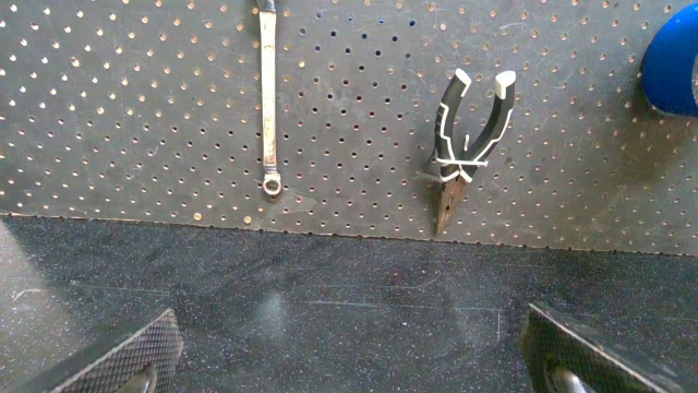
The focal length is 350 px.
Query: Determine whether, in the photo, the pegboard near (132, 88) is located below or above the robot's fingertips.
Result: above
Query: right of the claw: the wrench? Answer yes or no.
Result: no
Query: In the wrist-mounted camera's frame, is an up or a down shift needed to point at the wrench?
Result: up
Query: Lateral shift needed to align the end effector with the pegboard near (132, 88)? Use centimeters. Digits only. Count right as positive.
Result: -20.3
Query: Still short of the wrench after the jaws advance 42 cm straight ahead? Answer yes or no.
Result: no
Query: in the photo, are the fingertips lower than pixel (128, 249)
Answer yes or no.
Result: yes
